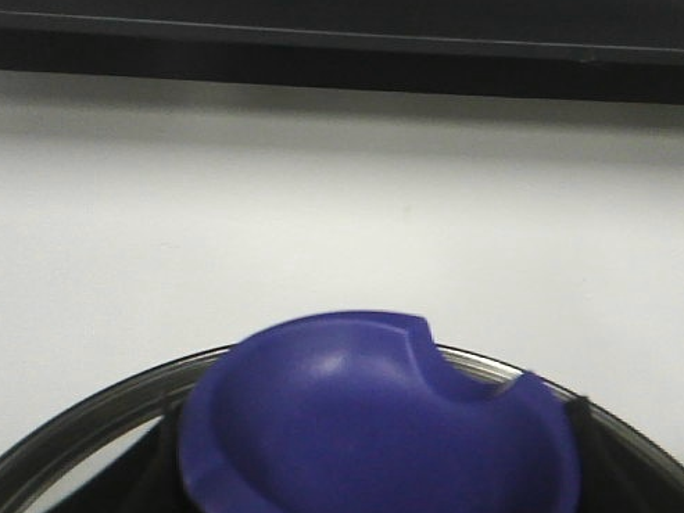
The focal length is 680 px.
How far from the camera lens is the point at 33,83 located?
34.8cm

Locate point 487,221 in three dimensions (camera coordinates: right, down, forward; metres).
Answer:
(0.079, -0.019, 0.368)

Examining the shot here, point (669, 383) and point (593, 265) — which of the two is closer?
point (593, 265)

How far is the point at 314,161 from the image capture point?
358 millimetres

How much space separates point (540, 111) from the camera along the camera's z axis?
34.5 centimetres

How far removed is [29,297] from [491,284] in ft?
0.843

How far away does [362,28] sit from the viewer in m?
0.268

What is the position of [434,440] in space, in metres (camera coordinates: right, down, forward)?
(0.015, 0.030, 0.112)

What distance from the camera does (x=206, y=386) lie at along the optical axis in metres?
0.110

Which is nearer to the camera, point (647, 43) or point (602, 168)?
point (647, 43)

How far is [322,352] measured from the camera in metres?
0.124

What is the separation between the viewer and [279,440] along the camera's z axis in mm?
111

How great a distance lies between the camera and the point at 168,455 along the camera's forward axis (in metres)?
0.095

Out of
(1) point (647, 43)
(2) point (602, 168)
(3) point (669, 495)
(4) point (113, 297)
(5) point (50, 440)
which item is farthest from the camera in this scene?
(4) point (113, 297)

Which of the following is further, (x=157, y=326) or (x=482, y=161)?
(x=157, y=326)

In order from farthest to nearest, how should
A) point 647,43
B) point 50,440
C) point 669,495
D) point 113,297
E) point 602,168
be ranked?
1. point 113,297
2. point 602,168
3. point 647,43
4. point 50,440
5. point 669,495

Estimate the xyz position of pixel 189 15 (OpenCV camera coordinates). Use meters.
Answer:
(-0.059, -0.093, 0.270)

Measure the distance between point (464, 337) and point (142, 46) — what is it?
23.2 centimetres

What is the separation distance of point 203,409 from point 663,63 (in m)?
0.240

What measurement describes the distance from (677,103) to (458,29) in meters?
0.098

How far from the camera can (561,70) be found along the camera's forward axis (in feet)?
0.880

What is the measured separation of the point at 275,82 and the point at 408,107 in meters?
0.088

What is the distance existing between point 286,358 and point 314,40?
0.580ft
